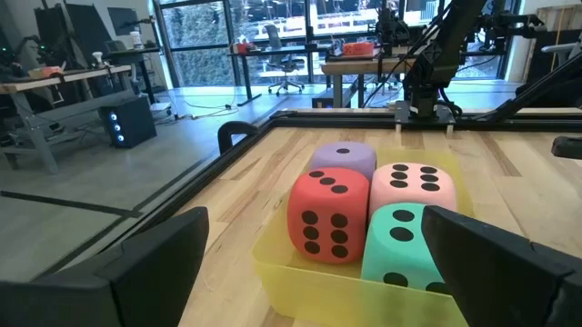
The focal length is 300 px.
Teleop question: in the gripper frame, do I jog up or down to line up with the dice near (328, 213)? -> down
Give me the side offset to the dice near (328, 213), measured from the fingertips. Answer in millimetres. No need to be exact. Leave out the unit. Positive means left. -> -23
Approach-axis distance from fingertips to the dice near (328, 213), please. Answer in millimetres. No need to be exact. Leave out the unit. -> 153
